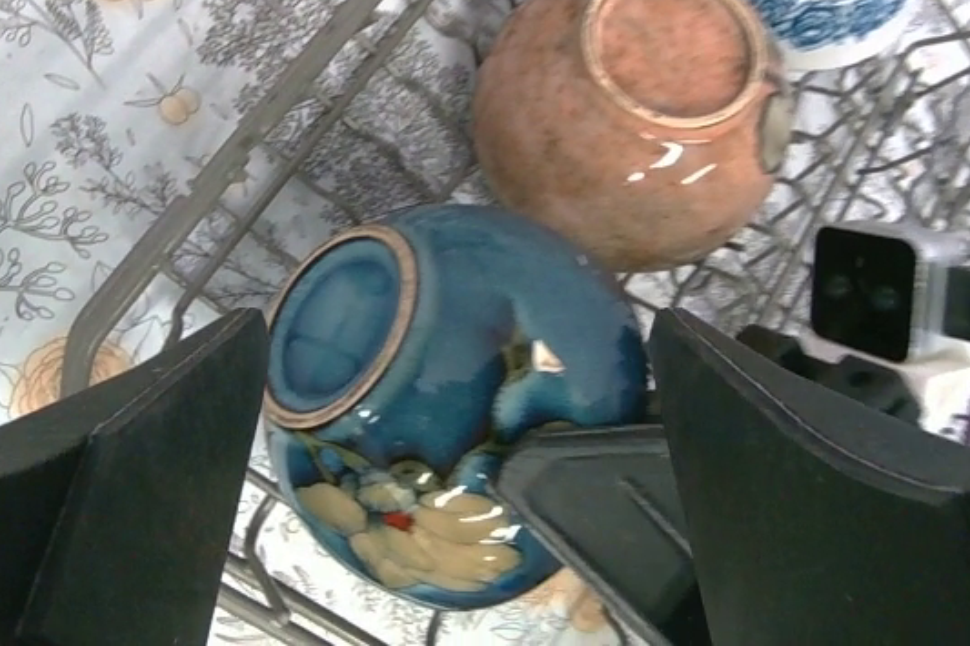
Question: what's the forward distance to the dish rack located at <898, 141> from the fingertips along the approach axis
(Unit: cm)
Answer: 26.2 centimeters

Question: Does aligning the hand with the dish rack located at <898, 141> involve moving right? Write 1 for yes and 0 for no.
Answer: 1

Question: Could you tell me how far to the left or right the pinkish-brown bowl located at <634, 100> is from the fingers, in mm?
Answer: 56 millimeters right

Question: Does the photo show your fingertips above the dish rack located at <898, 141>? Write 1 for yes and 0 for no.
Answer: 0

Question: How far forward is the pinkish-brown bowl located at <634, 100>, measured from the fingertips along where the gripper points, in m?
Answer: 0.120 meters

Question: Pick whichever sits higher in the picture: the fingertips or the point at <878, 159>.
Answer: the point at <878, 159>

